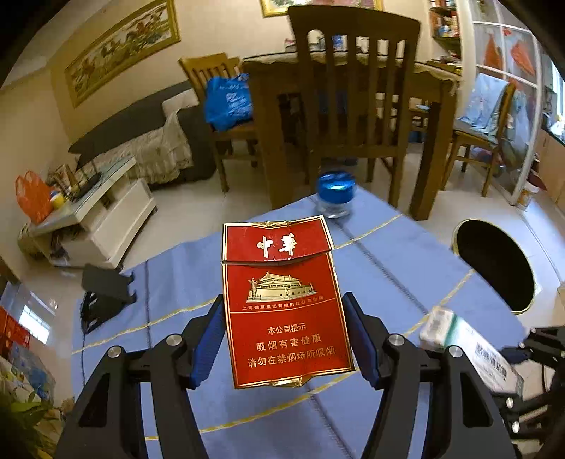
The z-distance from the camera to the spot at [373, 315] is 226 millimeters.
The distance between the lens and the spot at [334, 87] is 539 millimeters.
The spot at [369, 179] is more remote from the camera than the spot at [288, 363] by 1146 millimeters.
